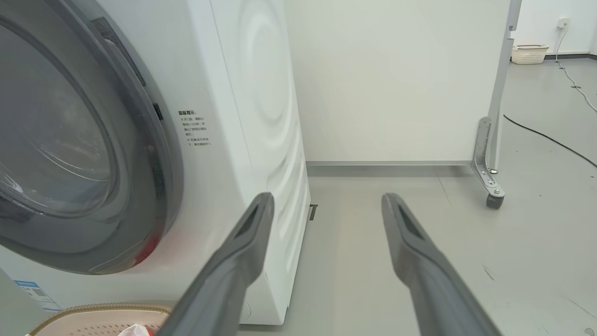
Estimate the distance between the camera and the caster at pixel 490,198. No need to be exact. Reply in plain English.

From the lens, the caster at pixel 490,198 is about 0.78 metres away.

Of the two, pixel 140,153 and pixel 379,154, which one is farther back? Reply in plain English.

Comparing pixel 379,154 and pixel 140,153, the more distant object is pixel 379,154.

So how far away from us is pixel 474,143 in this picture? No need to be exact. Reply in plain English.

The camera is separated from pixel 474,143 by 0.89 metres.

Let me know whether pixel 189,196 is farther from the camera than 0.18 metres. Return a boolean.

True

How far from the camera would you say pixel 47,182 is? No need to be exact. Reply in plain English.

Pixel 47,182 sits 0.48 metres from the camera.

